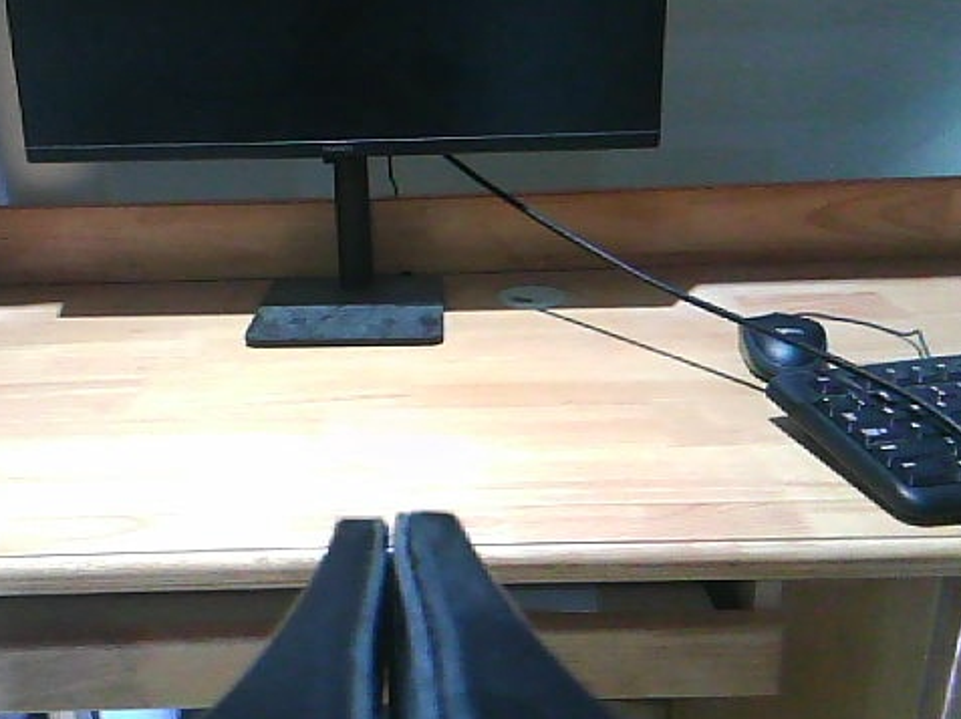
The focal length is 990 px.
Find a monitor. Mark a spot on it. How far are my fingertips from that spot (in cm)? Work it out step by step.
Where the fingertips would meet: at (400, 583), depth ≈ 12.0 cm
Monitor: at (337, 19), depth ≈ 85.5 cm
Ahead = object depth − fingertip depth = 85.5 − 12.0 = 73.5 cm
Right of the fingertips ≈ -5.4 cm
Down from the fingertips ≈ -30.1 cm
Straight-line distance = √(ahead² + right² + down²) = √(73.5² + (-5.4)² + (-30.1)²) = 79.6 cm
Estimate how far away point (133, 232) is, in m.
1.02
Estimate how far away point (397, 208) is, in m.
1.03
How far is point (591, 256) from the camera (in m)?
1.06
